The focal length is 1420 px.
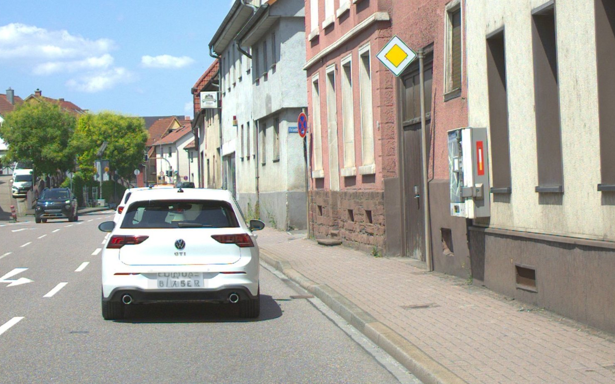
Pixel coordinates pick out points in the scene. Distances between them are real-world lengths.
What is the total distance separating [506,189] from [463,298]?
1.29 m

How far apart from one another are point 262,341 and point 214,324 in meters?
1.79

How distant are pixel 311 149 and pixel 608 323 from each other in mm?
26937

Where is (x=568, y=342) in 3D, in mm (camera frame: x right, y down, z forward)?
(2136, 1223, 11627)

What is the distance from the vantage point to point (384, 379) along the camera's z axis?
11.0 meters

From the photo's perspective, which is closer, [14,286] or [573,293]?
[573,293]

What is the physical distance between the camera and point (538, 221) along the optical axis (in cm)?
1411

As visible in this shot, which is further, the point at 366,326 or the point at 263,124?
the point at 263,124

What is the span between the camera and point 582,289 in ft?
40.7

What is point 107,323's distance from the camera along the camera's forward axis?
15.3 meters

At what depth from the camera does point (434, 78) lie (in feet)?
64.9

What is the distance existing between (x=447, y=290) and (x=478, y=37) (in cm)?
305

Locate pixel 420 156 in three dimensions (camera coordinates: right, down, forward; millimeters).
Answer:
(1898, -589, 23883)

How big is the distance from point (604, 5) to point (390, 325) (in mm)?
4067

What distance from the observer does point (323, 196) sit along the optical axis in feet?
110

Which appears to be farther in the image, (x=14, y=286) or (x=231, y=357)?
(x=14, y=286)

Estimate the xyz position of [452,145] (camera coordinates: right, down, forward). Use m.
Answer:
(2.00, -0.64, 19.54)

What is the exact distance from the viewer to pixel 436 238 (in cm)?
2263

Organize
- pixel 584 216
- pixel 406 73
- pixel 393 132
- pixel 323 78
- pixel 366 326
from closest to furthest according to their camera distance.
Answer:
pixel 584 216 → pixel 366 326 → pixel 406 73 → pixel 393 132 → pixel 323 78

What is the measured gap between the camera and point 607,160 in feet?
38.2

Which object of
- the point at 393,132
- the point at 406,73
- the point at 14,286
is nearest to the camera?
the point at 406,73

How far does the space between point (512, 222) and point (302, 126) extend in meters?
23.3

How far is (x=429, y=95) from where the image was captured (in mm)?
23135
